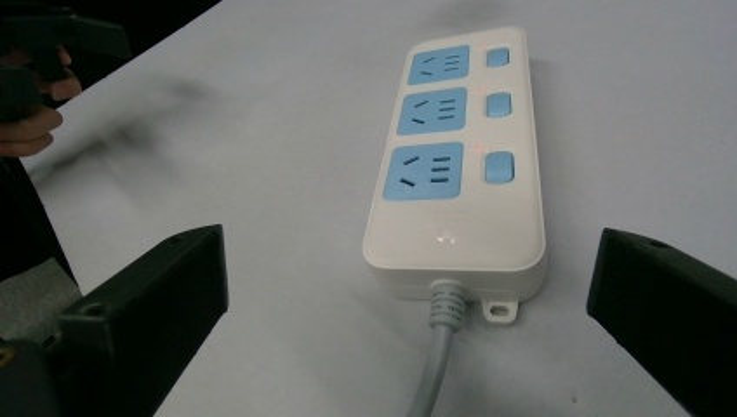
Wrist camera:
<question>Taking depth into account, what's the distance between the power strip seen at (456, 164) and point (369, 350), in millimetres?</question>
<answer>Approximately 89 mm.</answer>
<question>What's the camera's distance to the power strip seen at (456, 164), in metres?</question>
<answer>I'd say 0.169 m.</answer>
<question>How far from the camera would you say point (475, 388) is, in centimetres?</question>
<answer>13.8 cm from the camera.</answer>
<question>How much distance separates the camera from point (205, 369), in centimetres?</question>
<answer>Depth: 18.1 cm.</answer>
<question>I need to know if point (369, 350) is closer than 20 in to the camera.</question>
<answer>yep</answer>
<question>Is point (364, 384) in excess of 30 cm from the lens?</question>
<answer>nope</answer>
